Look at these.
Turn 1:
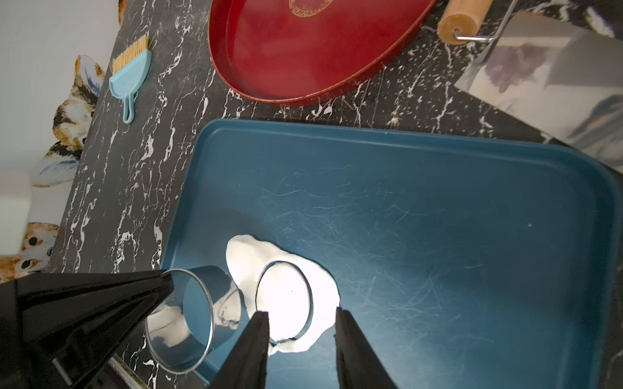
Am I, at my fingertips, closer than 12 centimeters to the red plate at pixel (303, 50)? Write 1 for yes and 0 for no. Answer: 0
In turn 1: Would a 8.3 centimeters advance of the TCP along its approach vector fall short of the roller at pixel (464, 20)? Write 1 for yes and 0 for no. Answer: 1
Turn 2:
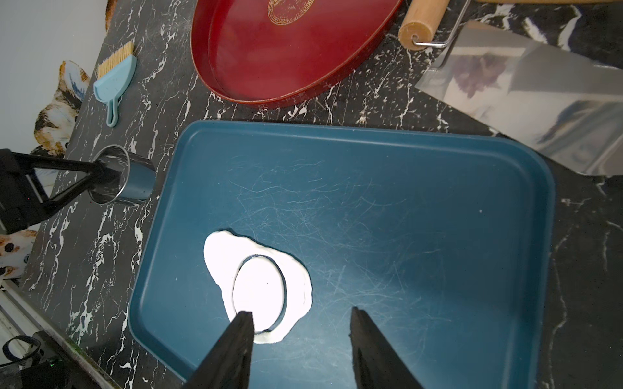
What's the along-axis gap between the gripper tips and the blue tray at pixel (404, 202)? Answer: It's 10.0 centimeters.
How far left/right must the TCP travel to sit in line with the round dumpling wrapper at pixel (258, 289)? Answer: Probably 4.5 centimeters left.
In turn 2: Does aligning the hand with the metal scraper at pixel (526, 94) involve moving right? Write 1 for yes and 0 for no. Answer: 1
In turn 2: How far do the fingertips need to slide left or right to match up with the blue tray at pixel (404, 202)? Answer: That's 8.5 centimeters right.
